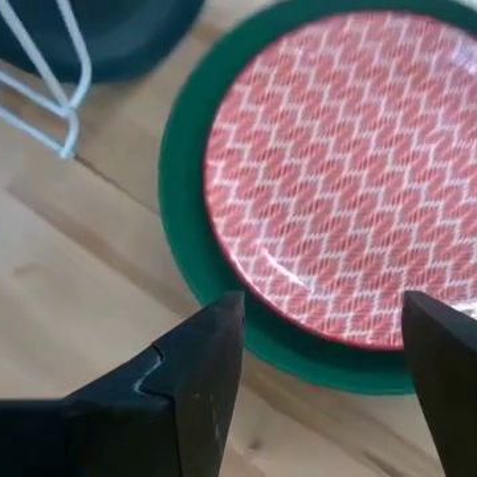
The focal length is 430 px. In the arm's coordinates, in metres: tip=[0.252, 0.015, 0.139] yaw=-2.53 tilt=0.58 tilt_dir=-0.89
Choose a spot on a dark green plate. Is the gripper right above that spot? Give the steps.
Dark green plate: pixel (188, 172)
Spot straight below the gripper: (325, 319)
Error right in the picture ≈ -0.080 m
Error up in the picture ≈ 0.084 m
Picture right, in the arm's axes = (cos(yaw), sin(yaw)) = (cos(-2.53), sin(-2.53)) = (-0.819, -0.574)
Picture up, in the arm's axes = (-sin(yaw), cos(yaw)) = (0.574, -0.819)
Move = error right * picture right + error up * picture up = -0.080 * (-0.819, -0.574) + 0.084 * (0.574, -0.819) = (0.114, -0.023) m
Target = tip + move = (0.252, 0.015) + (0.114, -0.023) = (0.366, -0.008) m
Distance to move = sqrt(0.114^2 + (-0.023)^2) = 0.116 m
Lined up (within 0.02 m)? 0.116 >= 0.02, so no
